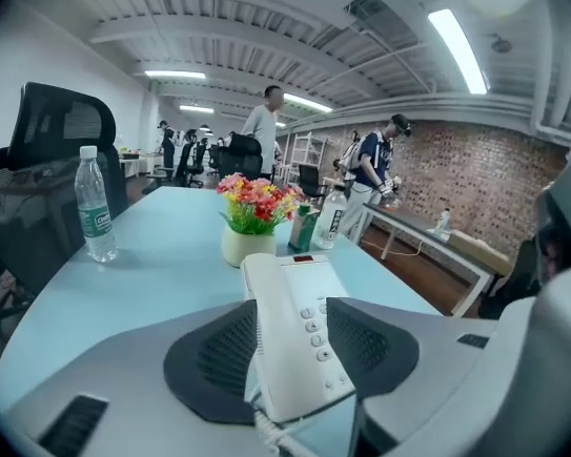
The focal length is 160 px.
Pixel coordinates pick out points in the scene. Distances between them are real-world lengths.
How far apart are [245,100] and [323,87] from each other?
226.6cm

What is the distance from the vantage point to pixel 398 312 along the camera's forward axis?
7.0 centimetres

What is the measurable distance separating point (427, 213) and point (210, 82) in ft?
18.285

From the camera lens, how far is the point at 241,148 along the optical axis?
1.208 meters

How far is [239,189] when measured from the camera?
0.268 metres

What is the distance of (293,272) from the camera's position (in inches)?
9.75

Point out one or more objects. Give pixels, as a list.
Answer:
- telephone [290,341]

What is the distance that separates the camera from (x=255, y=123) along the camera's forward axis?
1452 millimetres

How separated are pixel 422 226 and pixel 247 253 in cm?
135.1

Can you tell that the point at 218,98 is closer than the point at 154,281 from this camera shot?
No

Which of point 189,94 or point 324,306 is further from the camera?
point 189,94

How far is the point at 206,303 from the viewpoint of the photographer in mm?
235

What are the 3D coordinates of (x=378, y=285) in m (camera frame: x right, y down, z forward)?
(0.224, 0.142, 0.342)

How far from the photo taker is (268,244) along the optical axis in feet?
1.086

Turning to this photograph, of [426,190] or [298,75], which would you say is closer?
[426,190]

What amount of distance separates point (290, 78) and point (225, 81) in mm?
1480

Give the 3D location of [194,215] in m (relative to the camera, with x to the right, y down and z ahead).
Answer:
(-0.314, -0.041, 0.507)

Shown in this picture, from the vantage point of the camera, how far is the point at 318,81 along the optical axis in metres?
2.590
